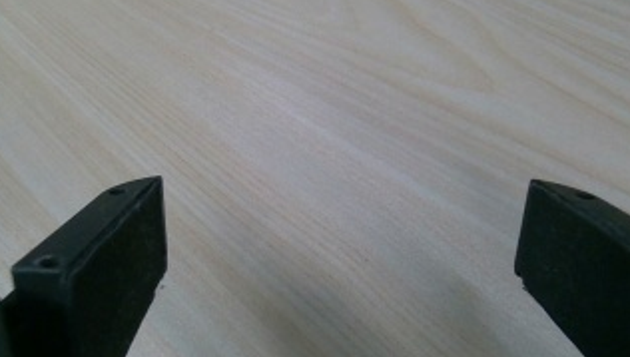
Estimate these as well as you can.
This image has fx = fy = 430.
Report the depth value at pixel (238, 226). about 13.8 centimeters
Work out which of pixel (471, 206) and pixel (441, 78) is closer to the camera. pixel (471, 206)
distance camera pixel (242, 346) about 12.2 centimeters
